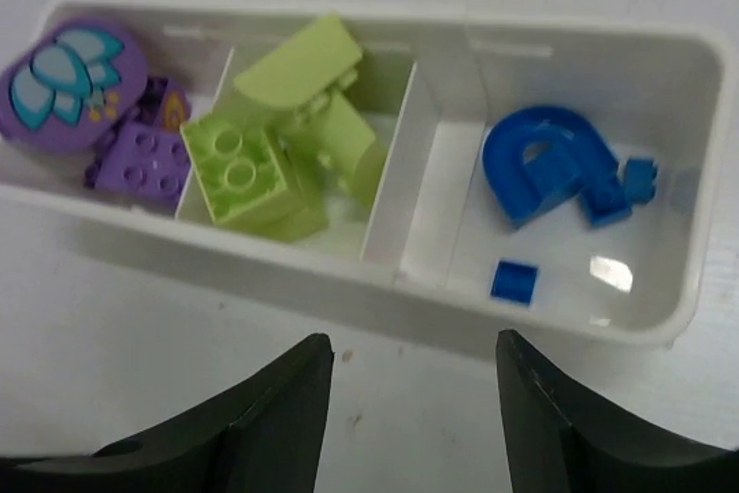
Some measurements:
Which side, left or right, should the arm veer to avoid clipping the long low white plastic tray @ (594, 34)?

left

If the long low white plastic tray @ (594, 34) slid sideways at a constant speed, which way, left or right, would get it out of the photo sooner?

right

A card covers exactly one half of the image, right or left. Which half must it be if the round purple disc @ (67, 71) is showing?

right

